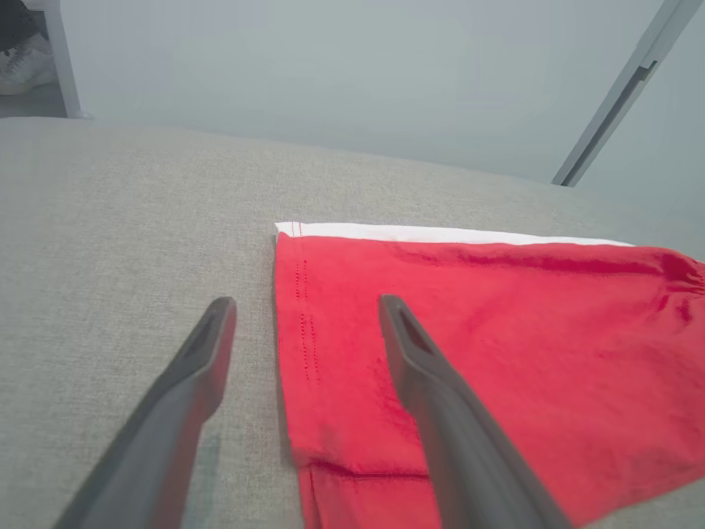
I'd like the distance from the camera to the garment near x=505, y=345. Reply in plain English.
In camera coordinates, the garment near x=505, y=345 has a depth of 206 millimeters.
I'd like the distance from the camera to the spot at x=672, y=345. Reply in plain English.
In camera coordinates, the spot at x=672, y=345 has a depth of 219 millimeters.
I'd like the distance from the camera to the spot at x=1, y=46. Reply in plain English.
In camera coordinates, the spot at x=1, y=46 has a depth of 1026 millimeters.
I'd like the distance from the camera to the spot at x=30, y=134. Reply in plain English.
In camera coordinates, the spot at x=30, y=134 has a depth of 287 millimeters.
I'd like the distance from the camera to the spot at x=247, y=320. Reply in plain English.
In camera coordinates, the spot at x=247, y=320 has a depth of 192 millimeters.
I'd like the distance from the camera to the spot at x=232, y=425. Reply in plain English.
In camera coordinates, the spot at x=232, y=425 has a depth of 153 millimeters.
